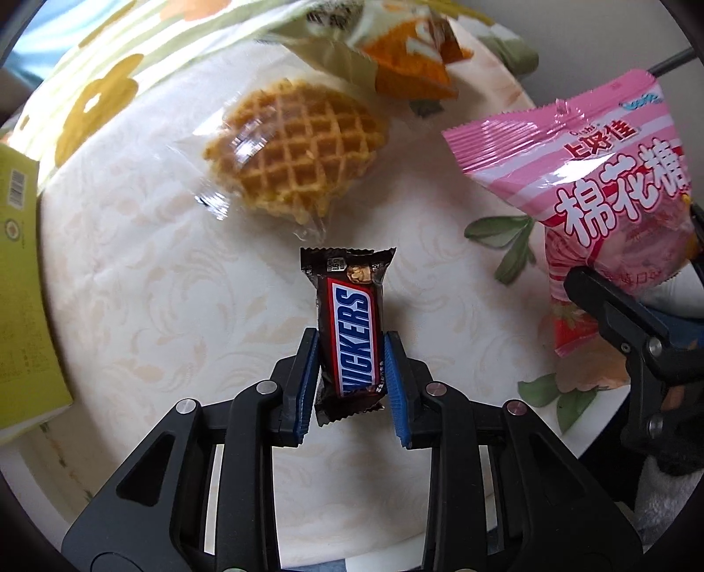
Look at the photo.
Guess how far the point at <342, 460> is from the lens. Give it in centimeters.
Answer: 14 cm
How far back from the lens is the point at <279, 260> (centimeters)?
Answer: 15 cm
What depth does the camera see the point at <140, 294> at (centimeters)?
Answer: 13 cm
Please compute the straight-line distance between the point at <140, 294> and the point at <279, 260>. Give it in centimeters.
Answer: 10 cm
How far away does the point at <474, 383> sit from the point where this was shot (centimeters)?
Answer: 15 cm
